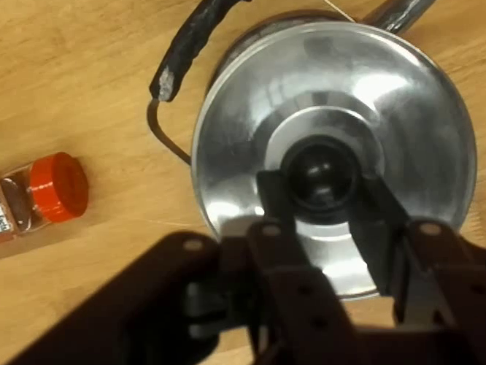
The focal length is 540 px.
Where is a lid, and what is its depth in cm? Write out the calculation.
Position in the image: (330, 79)
Edges: (195, 132), (470, 122)
Size in the image = √((470 - 195)² + (132 - 122)²) = 275 px
True size ≈ 9.0 cm
Depth = focal length · true size / size in the image = 540 · 9.0 / 275 = 17.7 cm
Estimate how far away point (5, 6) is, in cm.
34.8
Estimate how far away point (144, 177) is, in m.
0.36
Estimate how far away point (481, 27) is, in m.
0.32
